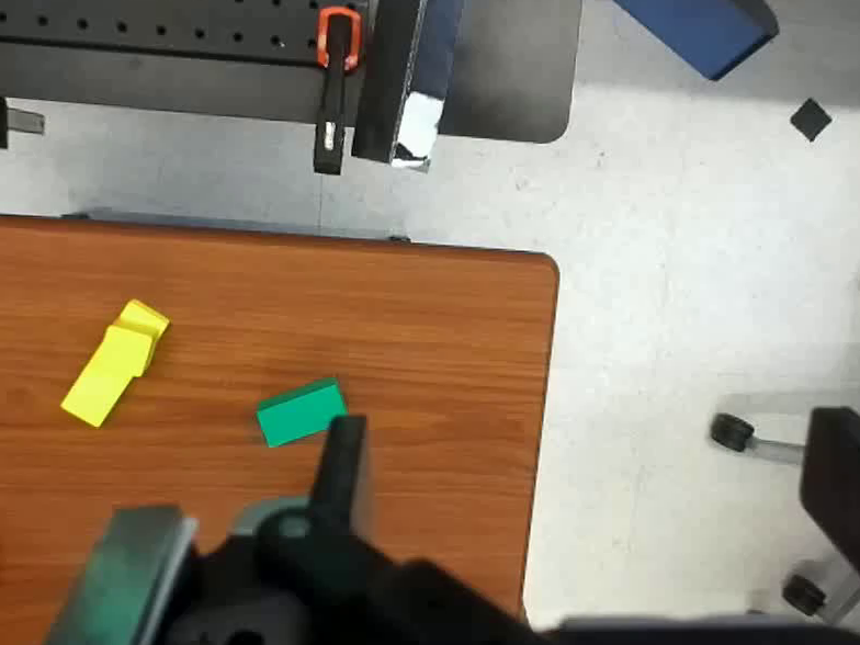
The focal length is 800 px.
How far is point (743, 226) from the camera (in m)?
1.37
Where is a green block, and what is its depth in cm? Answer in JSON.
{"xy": [295, 415], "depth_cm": 56.1}
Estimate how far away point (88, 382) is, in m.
0.56
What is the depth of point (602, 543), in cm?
148.2
